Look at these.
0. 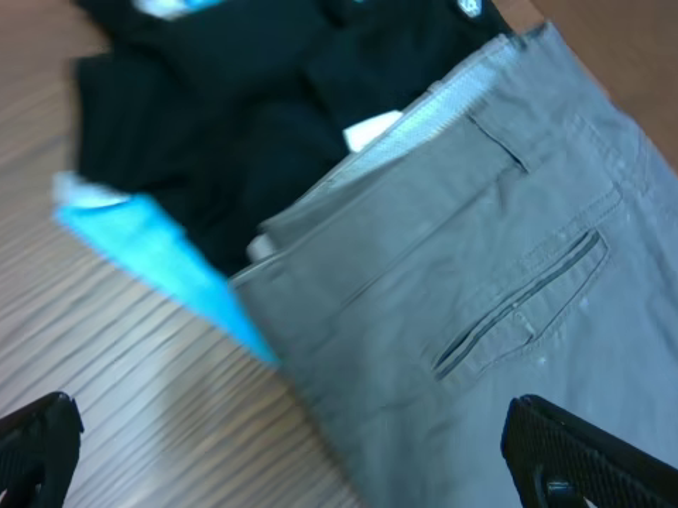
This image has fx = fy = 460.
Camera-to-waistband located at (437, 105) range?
Roughly 26.6cm.

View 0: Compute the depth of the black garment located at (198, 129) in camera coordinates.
Roughly 24.3cm.

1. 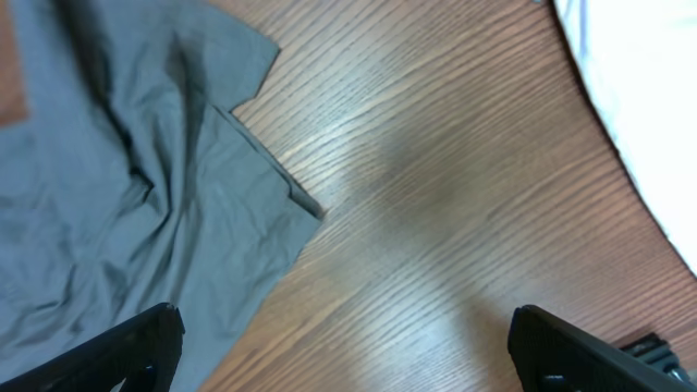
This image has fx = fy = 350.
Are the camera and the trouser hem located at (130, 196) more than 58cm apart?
No.

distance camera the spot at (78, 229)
Roughly 36.0cm.

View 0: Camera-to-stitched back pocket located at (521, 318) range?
Roughly 26.2cm.

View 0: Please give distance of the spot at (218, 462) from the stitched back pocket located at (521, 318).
Roughly 18.9cm.

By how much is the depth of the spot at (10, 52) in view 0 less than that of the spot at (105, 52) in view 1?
9.3cm.

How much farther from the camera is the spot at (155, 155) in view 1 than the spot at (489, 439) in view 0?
11.6cm.

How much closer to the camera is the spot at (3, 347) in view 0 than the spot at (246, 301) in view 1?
15.9cm.

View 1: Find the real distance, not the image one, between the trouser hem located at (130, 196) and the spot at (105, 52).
Roughly 15.7cm.

